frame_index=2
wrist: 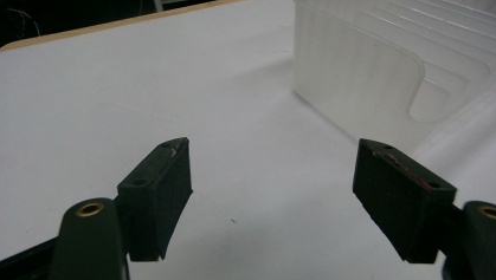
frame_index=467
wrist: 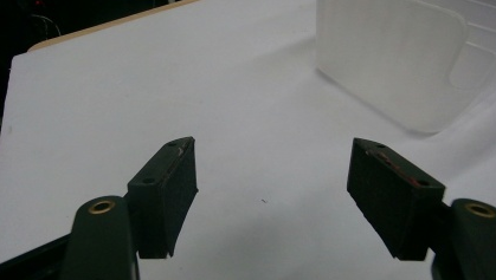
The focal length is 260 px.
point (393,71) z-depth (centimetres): 18.5
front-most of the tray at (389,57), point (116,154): tray at (389,57)
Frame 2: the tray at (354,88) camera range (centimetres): 19.8
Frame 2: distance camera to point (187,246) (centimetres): 16.4
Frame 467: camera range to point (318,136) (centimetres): 20.9
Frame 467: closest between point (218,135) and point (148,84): point (218,135)
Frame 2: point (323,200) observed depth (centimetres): 18.7
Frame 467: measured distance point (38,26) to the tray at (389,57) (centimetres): 173.6
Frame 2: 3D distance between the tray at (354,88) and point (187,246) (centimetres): 16.7
